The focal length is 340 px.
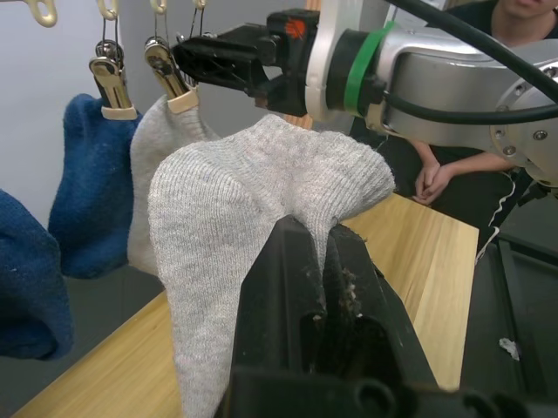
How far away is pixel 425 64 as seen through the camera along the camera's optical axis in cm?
18.4

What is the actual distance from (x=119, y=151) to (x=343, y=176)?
182 mm

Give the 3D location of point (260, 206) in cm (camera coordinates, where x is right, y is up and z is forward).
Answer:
(-0.4, 0.1, 10.7)

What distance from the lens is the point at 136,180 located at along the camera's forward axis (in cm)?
23.6

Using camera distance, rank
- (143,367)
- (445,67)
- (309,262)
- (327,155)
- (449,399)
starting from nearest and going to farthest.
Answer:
(449,399) → (309,262) → (327,155) → (445,67) → (143,367)

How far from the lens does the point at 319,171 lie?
0.330 ft

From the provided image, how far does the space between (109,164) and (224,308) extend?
17.3cm

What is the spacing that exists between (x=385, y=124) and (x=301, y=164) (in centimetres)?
12.6

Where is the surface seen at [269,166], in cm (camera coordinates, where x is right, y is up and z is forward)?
(-0.1, 1.4, 11.5)

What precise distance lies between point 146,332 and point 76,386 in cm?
6.9

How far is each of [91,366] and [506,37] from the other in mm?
1123

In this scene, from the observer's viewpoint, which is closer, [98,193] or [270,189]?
[270,189]

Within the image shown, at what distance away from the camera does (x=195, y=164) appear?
0.106m

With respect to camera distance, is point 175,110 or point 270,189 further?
point 175,110

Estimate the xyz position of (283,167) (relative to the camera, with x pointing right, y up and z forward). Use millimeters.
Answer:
(3, 13, 112)

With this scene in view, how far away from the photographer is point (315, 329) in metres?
0.061

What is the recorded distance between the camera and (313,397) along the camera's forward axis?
0.050 meters

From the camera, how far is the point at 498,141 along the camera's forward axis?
0.199 m

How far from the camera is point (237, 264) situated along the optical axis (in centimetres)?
10.1

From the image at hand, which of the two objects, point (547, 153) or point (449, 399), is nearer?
point (449, 399)

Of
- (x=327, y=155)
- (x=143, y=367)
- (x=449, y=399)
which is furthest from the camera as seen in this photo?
(x=143, y=367)

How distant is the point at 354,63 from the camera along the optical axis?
0.633 feet

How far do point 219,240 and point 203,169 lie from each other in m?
0.022
